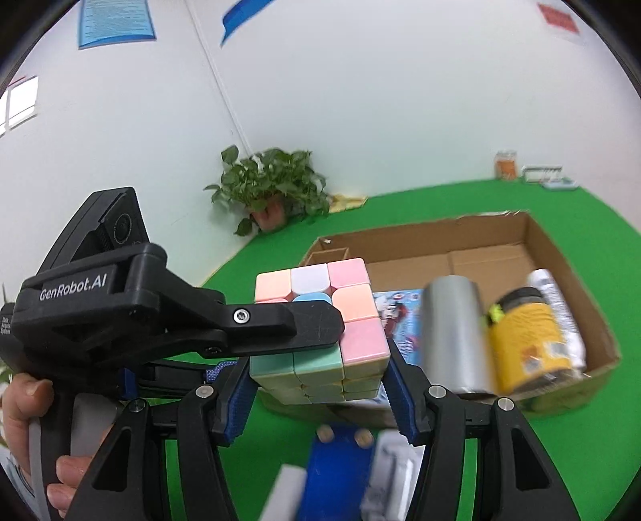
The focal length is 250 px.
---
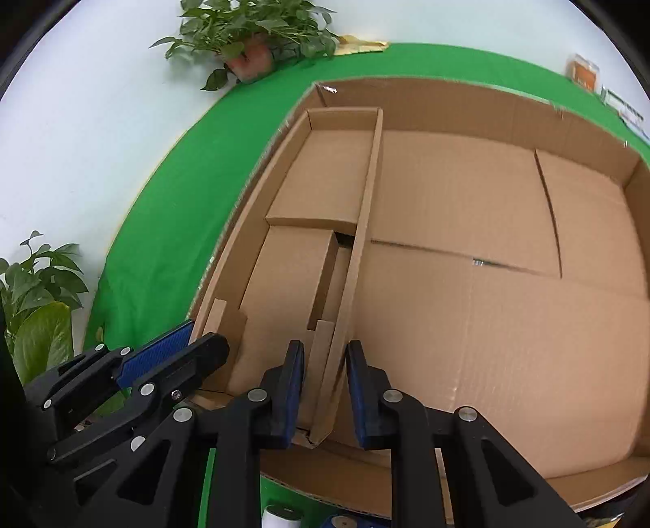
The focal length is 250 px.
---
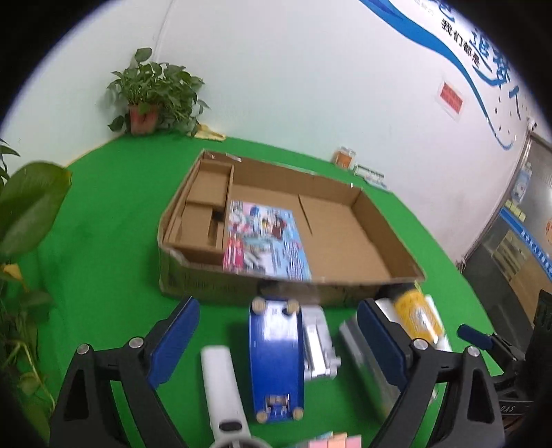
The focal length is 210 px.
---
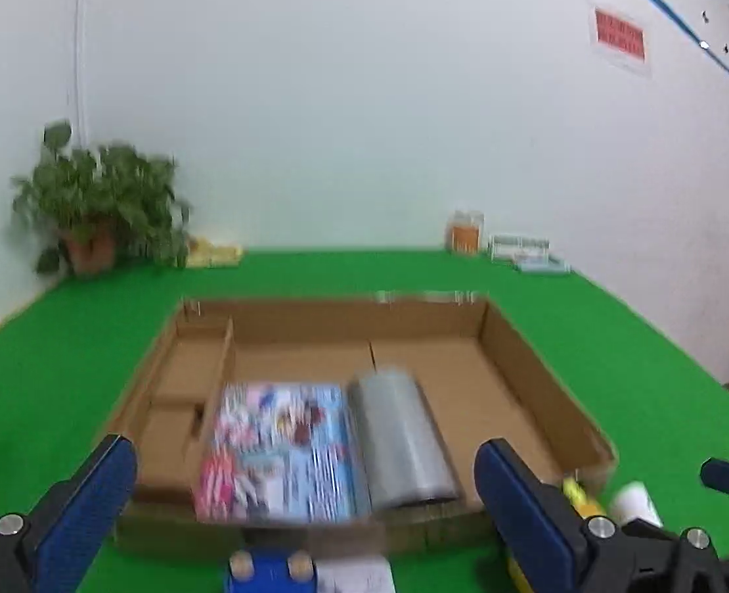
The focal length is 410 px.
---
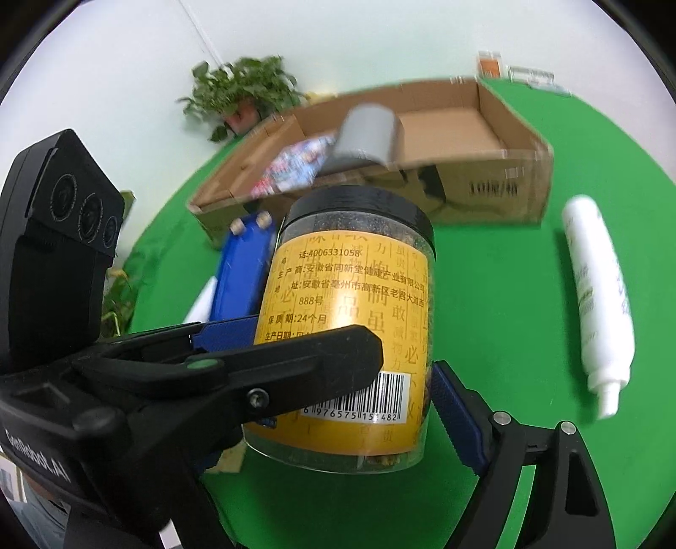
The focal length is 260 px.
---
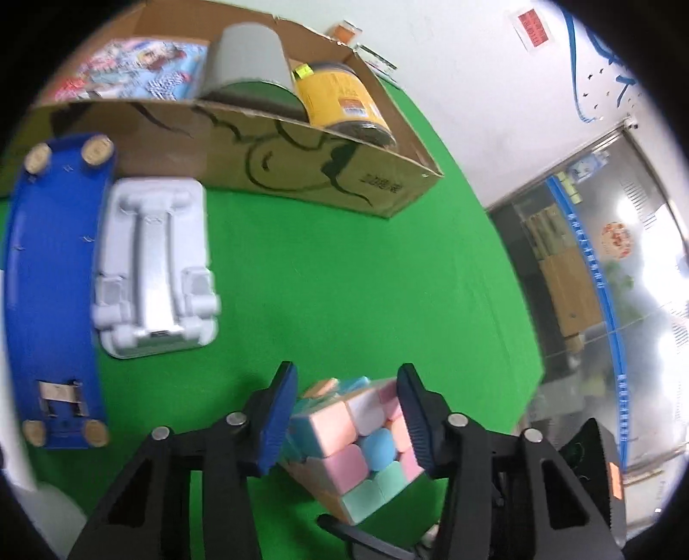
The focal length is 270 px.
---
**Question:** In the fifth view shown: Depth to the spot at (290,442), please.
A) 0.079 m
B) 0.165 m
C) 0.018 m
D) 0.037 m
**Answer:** A) 0.079 m

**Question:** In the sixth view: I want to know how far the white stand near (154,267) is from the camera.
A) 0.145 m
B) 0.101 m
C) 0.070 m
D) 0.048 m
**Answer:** B) 0.101 m

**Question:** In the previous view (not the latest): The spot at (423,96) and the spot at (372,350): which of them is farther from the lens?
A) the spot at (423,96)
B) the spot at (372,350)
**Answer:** A) the spot at (423,96)

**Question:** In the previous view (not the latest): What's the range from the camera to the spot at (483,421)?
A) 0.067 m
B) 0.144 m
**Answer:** A) 0.067 m

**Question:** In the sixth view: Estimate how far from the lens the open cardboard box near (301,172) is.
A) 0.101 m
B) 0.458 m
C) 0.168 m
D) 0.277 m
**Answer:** C) 0.168 m

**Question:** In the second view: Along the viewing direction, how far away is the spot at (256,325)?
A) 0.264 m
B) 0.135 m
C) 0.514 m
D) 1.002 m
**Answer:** B) 0.135 m

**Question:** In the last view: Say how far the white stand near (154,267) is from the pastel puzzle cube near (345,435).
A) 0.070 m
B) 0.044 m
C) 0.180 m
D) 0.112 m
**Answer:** D) 0.112 m

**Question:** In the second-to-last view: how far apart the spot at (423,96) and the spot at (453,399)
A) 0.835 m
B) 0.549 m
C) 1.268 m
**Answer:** B) 0.549 m

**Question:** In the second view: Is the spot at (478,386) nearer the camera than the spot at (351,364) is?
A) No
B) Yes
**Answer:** A) No

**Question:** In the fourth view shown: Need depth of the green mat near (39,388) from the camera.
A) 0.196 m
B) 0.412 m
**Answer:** B) 0.412 m

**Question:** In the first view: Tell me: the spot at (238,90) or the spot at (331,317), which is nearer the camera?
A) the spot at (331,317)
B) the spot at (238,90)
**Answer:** A) the spot at (331,317)

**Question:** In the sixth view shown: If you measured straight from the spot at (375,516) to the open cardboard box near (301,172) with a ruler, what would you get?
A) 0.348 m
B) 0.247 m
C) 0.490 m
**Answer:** B) 0.247 m

